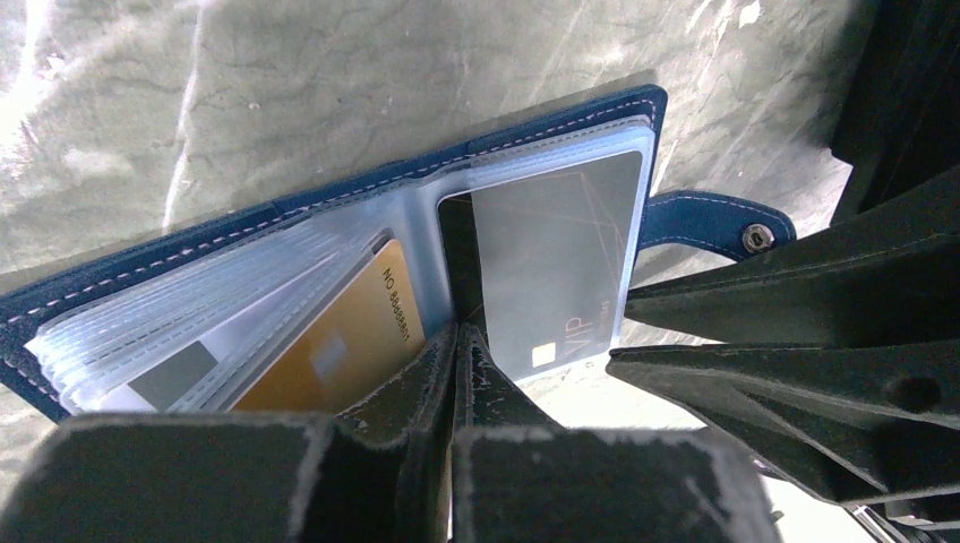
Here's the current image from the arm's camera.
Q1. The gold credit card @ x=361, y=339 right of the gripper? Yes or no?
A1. No

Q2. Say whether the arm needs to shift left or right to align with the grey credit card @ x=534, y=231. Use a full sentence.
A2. With the gripper as reference, the grey credit card @ x=534, y=231 sits to the right.

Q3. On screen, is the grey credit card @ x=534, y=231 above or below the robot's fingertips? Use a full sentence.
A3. The grey credit card @ x=534, y=231 appears above the robot's fingertips in the shot.

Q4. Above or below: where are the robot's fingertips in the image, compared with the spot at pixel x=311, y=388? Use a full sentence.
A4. The robot's fingertips appear above the spot at pixel x=311, y=388 in the image.

